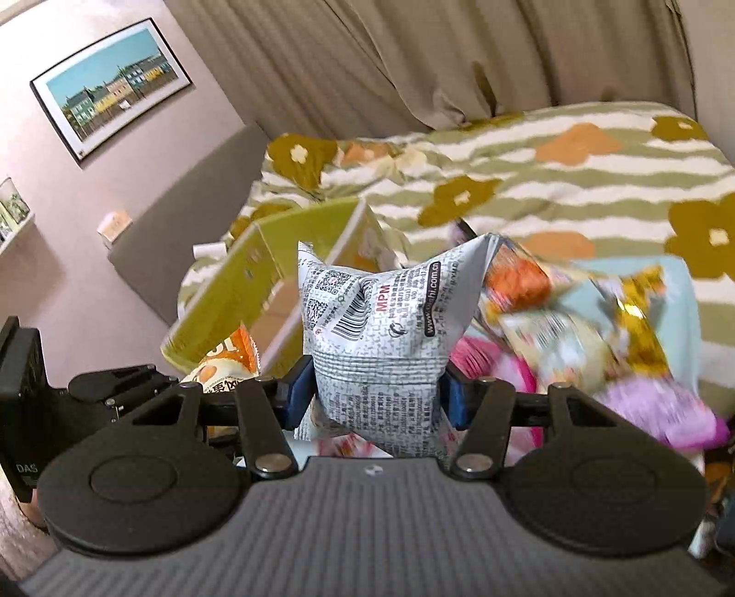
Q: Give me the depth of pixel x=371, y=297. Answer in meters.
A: 0.119 meters
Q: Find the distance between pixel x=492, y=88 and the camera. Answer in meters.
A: 1.112 meters
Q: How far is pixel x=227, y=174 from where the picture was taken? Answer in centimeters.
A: 148.4 centimeters
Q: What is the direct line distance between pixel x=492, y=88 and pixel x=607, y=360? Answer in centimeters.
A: 124.3 centimeters
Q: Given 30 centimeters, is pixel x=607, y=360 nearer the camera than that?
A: yes
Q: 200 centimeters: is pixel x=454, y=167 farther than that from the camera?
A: no
